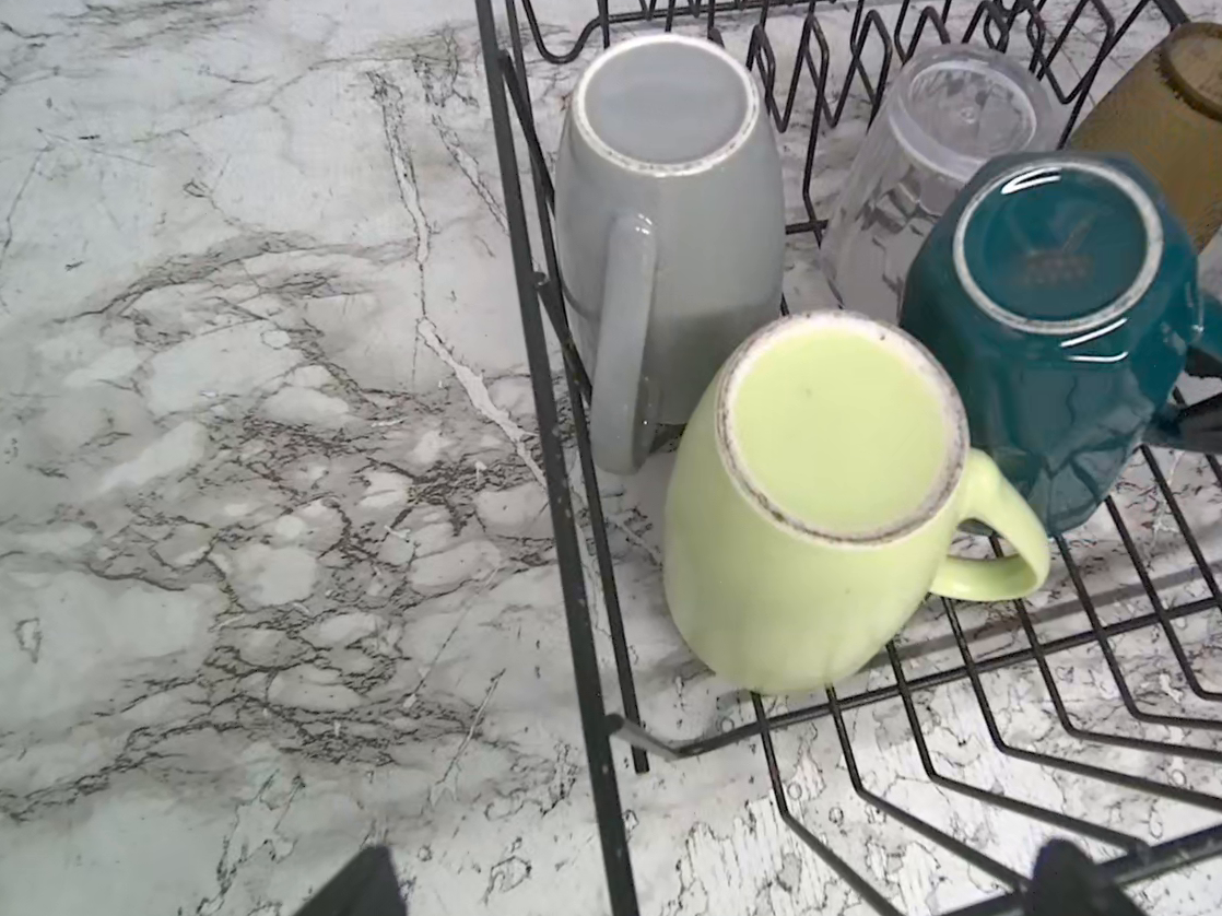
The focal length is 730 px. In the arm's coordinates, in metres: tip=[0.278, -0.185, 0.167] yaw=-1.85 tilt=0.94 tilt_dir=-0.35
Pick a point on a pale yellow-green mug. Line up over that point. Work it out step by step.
Pale yellow-green mug: at (826, 481)
Spot straight below the gripper: (652, 868)
Error right in the image ≈ 0.031 m
Error up in the image ≈ 0.070 m
Image right, in the arm's axes = (cos(yaw), sin(yaw)) = (cos(-1.85), sin(-1.85)) = (-0.276, -0.961)
Image up, in the arm's axes = (-sin(yaw), cos(yaw)) = (0.961, -0.276)
Move = error right * image right + error up * image up = 0.031 * (-0.276, -0.961) + 0.070 * (0.961, -0.276) = (0.059, -0.049) m
Goal = tip + move = (0.278, -0.185) + (0.059, -0.049) = (0.337, -0.234) m
Distance to move = sqrt(0.059^2 + (-0.049)^2) = 0.077 m
Lined up already (within 0.02 m)? 0.077 >= 0.02, so no
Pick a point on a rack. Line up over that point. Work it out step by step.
Rack: at (1206, 700)
Spot straight below the gripper: (652, 868)
Error right in the image ≈ 0.197 m
Error up in the image ≈ 0.050 m
Image right, in the arm's axes = (cos(yaw), sin(yaw)) = (cos(-1.85), sin(-1.85)) = (-0.276, -0.961)
Image up, in the arm's axes = (-sin(yaw), cos(yaw)) = (0.961, -0.276)
Move = error right * image right + error up * image up = 0.197 * (-0.276, -0.961) + 0.050 * (0.961, -0.276) = (-0.006, -0.203) m
Goal = tip + move = (0.278, -0.185) + (-0.006, -0.203) = (0.272, -0.388) m
Distance to move = sqrt((-0.006)^2 + (-0.203)^2) = 0.203 m
Lined up already (within 0.02 m)? 0.203 >= 0.02, so no
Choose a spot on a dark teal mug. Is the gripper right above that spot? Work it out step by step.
Dark teal mug: at (1060, 307)
Spot straight below the gripper: (652, 868)
Error right in the image ≈ 0.092 m
Error up in the image ≈ 0.116 m
Image right, in the arm's axes = (cos(yaw), sin(yaw)) = (cos(-1.85), sin(-1.85)) = (-0.276, -0.961)
Image up, in the arm's axes = (-sin(yaw), cos(yaw)) = (0.961, -0.276)
Move = error right * image right + error up * image up = 0.092 * (-0.276, -0.961) + 0.116 * (0.961, -0.276) = (0.086, -0.120) m
Goal = tip + move = (0.278, -0.185) + (0.086, -0.120) = (0.364, -0.305) m
Distance to move = sqrt(0.086^2 + (-0.120)^2) = 0.148 m
Lined up (within 0.02 m)? 0.148 >= 0.02, so no
